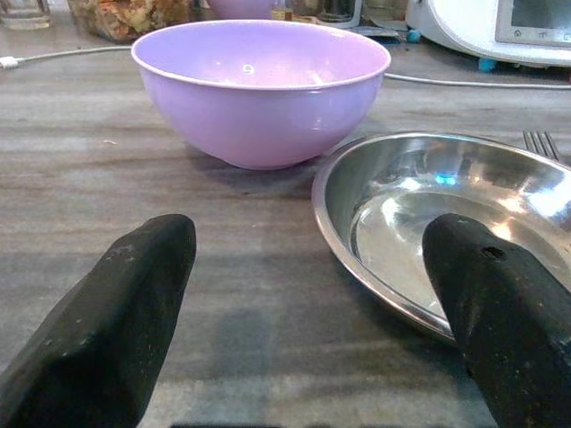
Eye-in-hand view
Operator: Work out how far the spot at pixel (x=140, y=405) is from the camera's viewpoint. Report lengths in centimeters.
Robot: It's about 7.1 centimeters away.
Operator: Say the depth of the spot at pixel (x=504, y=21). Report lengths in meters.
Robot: I'd say 0.391 meters.
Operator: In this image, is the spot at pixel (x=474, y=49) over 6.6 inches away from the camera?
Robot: Yep.
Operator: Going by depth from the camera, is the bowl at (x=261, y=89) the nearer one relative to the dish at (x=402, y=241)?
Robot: Yep.
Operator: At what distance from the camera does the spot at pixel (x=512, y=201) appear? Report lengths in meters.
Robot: That's 0.189 meters.
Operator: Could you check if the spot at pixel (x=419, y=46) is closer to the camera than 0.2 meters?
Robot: Nope.
